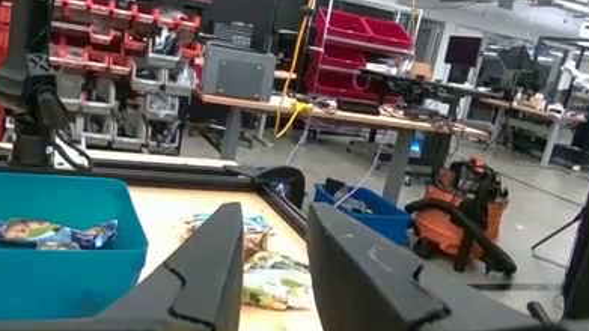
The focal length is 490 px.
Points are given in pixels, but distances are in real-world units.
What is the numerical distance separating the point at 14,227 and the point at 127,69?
185.1 centimetres

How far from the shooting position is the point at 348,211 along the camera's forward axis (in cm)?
301.2

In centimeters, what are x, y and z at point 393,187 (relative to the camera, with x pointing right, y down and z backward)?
(65.8, 14.3, -345.3)

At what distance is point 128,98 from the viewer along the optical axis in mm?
2286

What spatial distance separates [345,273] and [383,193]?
11.451 feet

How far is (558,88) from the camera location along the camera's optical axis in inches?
223.16

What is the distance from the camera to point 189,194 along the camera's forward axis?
2.446ft

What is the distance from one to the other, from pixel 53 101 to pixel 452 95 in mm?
4112

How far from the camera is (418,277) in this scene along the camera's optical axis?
0.240ft

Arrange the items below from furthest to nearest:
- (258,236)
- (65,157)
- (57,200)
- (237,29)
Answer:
(237,29) > (65,157) > (258,236) > (57,200)

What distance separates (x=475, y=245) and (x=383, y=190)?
2.468 feet

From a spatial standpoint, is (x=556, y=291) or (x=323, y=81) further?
(x=323, y=81)

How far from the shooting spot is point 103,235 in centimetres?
50.7

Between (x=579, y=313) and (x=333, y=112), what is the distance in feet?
4.858

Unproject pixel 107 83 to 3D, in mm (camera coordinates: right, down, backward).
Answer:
(-885, -388, -2197)

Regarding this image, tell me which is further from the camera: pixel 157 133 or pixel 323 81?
pixel 323 81

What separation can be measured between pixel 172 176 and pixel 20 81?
10.51 inches

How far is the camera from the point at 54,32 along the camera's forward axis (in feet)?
6.724

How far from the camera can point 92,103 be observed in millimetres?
2147

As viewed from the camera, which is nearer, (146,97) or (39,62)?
(39,62)

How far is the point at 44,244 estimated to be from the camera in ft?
1.533

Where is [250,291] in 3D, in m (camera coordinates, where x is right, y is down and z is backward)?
(-0.045, 0.124, -0.487)

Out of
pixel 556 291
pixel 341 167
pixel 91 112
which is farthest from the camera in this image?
pixel 341 167
